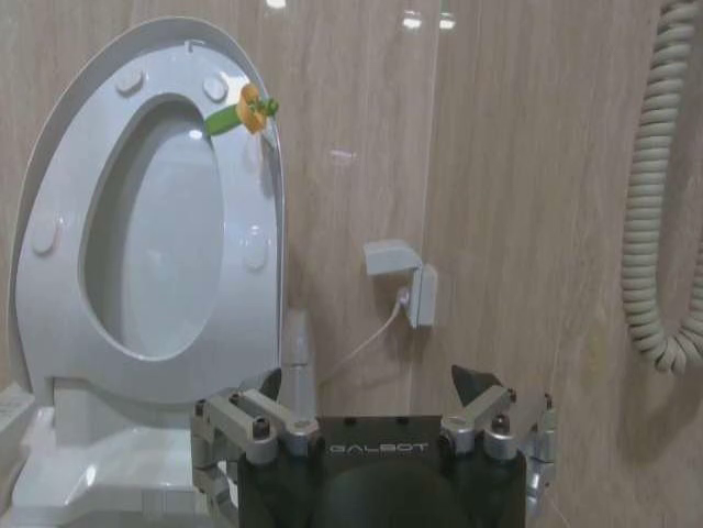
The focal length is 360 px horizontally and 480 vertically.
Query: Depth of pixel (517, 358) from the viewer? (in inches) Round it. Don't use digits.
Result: seventeen inches
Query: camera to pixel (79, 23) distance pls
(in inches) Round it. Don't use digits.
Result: thirty-three inches
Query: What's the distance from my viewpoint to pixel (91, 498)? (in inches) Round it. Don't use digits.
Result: twenty-one inches
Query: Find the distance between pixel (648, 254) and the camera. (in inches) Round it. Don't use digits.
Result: eight inches
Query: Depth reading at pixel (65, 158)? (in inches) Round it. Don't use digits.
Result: twenty-two inches
